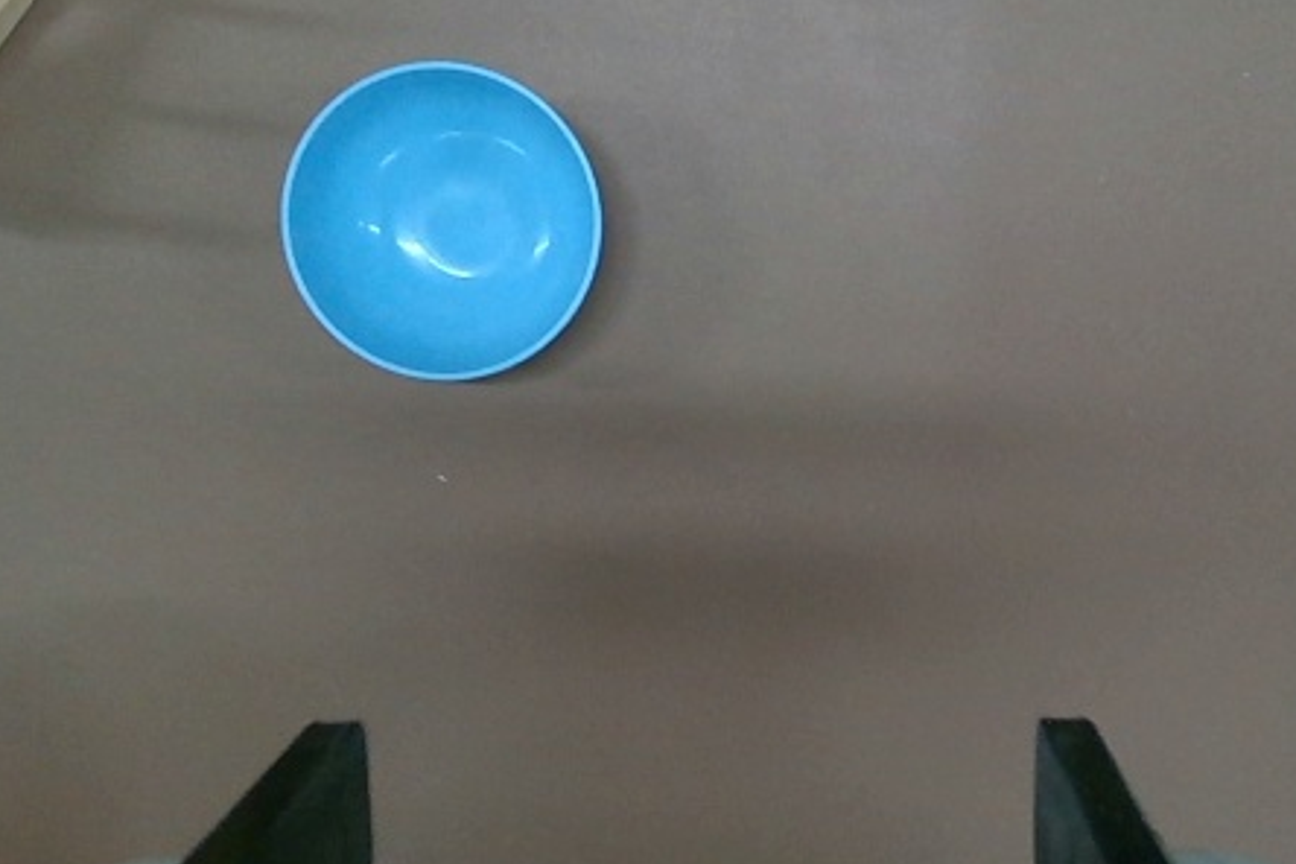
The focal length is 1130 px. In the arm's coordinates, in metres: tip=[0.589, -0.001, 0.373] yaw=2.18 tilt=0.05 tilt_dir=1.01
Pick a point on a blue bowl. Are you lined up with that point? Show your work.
Blue bowl: at (439, 199)
Spot straight below the gripper: (740, 339)
Offset right in the image ≈ -0.135 m
Offset up in the image ≈ 0.070 m
Image right, in the arm's axes = (cos(yaw), sin(yaw)) = (cos(2.18), sin(2.18)) = (-0.572, 0.820)
Image up, in the arm's axes = (-sin(yaw), cos(yaw)) = (-0.820, -0.572)
Move = offset right × image right + offset up × image up = -0.135 × (-0.572, 0.820) + 0.070 × (-0.820, -0.572) = (0.020, -0.151) m
New position = tip + move = (0.589, -0.001) + (0.020, -0.151) = (0.609, -0.152) m
Distance to move = √(0.020² + (-0.151)²) = 0.152 m
Lined up (within 0.02 m)? 0.152 ≥ 0.02, so no
